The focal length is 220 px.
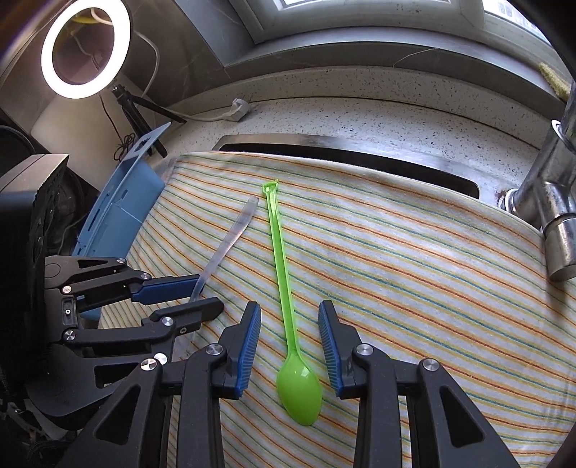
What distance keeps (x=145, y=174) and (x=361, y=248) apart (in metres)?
0.282

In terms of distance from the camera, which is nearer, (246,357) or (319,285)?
(246,357)

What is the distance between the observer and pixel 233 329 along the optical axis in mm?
94

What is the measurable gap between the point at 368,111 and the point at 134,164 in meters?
0.303

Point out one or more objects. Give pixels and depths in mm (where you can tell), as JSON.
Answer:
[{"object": "green plastic spoon", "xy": [284, 287], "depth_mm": 134}, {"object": "clear spoon", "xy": [230, 241]}, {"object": "ring light", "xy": [84, 48]}]

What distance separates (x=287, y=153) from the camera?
0.233 metres

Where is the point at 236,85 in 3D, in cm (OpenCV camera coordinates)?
(-9.1, -28.6, 30.0)

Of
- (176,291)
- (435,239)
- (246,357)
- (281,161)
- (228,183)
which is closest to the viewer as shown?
(246,357)

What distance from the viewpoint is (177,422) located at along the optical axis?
0.121 m

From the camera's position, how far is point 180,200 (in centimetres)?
21.9

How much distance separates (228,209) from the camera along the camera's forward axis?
18.2 centimetres

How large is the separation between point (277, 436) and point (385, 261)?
122 mm

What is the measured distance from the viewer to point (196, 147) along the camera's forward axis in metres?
0.335

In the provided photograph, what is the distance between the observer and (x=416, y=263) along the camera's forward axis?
4.27 inches

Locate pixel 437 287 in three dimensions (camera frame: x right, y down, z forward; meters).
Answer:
(0.079, 0.020, 0.099)

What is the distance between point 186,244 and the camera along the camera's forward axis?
0.187 meters

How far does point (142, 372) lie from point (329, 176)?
15.9cm

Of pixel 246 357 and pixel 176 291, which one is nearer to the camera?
pixel 246 357
